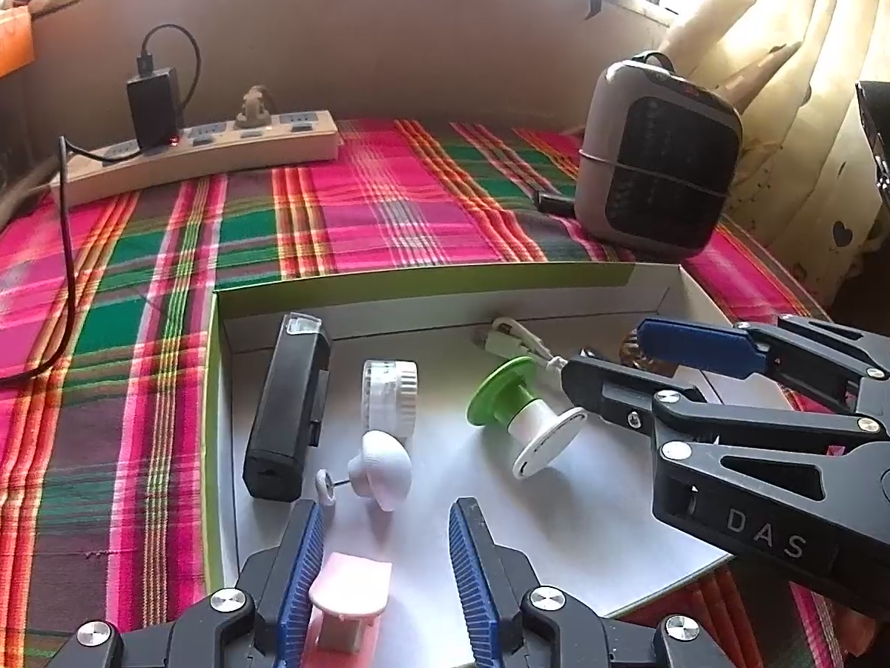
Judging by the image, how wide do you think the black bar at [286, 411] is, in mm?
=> ~22 millimeters
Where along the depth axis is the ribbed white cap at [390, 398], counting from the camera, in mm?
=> ~153 millimeters
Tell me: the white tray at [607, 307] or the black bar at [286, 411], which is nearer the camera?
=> the black bar
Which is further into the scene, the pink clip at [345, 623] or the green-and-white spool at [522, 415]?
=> the green-and-white spool
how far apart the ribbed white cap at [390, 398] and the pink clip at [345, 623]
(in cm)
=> ~7.8 centimeters
